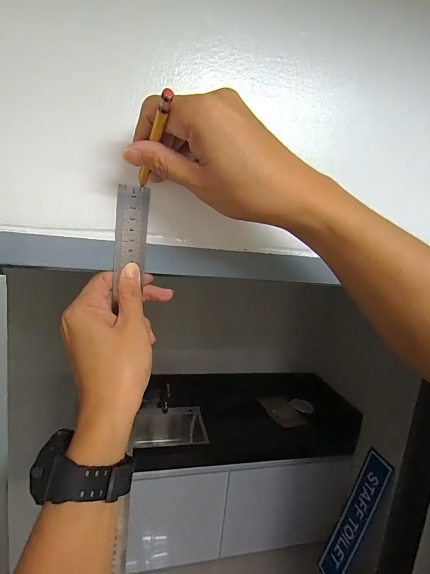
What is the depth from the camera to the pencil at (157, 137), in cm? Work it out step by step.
Edge pixels: (169, 88), (141, 186)
Real span parallel to the image plane ≈ 7.8 cm
Apparent span = √((169 − 141)² + (186 − 88)²) = 102 px
Focal length ≈ 320 px
Distance = focal length × real span / apparent span = 320 × 7.8 / 102 = 24.5 cm
